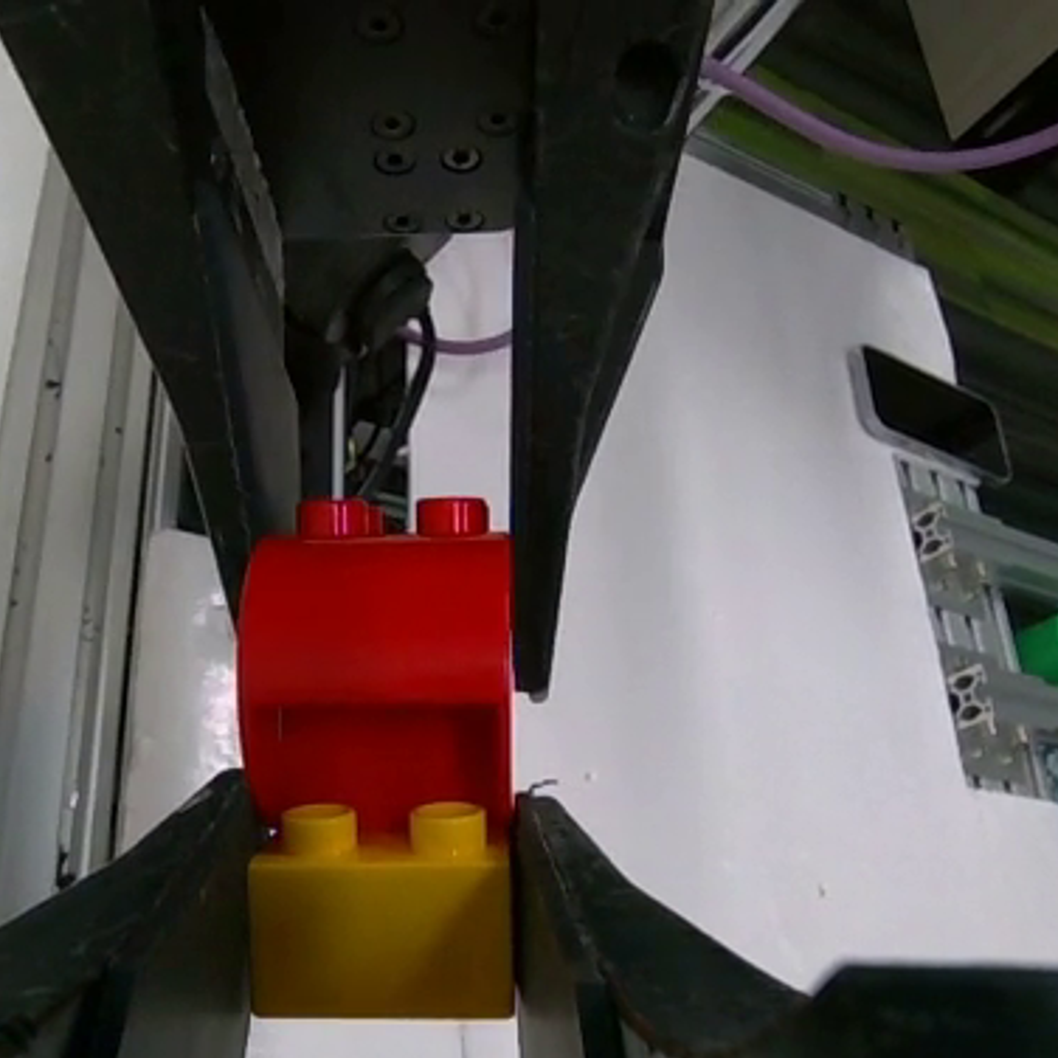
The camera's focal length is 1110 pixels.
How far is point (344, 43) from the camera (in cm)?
14.4
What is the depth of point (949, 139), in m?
3.045
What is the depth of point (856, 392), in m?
0.773
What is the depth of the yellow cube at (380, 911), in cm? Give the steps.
Actual size ≈ 2.1 cm
Edge pixels: (379, 841), (382, 1018)
Size in pixels = √((382 - 379)² + (1018 - 841)²) = 177 px
Distance from the camera = focal length · actual size / size in pixels = 1110 · 2.1 / 177 = 13.2 cm
